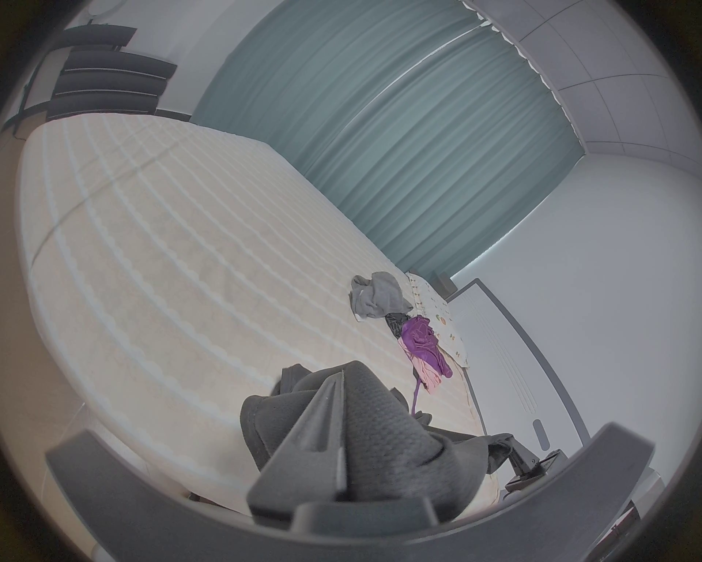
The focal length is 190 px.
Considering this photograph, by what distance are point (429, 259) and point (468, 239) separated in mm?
439

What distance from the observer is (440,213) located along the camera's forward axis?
1532 millimetres

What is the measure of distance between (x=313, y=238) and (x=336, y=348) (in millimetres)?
437

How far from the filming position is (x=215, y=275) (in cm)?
30.3

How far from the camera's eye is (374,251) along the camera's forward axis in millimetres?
1266

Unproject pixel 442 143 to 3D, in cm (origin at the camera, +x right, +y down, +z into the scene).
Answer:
(76.1, -113.1, 125.2)

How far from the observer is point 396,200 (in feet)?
5.047

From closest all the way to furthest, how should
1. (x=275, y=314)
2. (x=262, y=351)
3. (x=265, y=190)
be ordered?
(x=262, y=351)
(x=275, y=314)
(x=265, y=190)

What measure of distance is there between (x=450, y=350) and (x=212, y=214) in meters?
1.206

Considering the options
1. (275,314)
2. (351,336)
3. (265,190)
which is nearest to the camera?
(275,314)

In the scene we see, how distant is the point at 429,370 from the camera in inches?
23.99

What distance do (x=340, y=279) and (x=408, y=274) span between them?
40.66 inches

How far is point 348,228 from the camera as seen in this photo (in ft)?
3.812

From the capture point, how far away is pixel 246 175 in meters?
0.618

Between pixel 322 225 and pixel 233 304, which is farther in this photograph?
pixel 322 225

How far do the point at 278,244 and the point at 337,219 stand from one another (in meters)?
0.680

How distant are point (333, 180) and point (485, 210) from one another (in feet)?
4.607

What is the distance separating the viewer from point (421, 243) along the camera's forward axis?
1.693 metres

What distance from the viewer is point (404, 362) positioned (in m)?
0.600

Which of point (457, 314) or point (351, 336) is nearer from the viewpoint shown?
point (351, 336)

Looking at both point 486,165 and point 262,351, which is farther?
point 486,165

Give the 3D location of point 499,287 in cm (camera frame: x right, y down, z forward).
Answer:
(113.5, 5.2, 121.7)

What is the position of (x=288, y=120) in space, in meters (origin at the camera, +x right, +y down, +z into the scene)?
(-0.545, -1.401, 1.306)
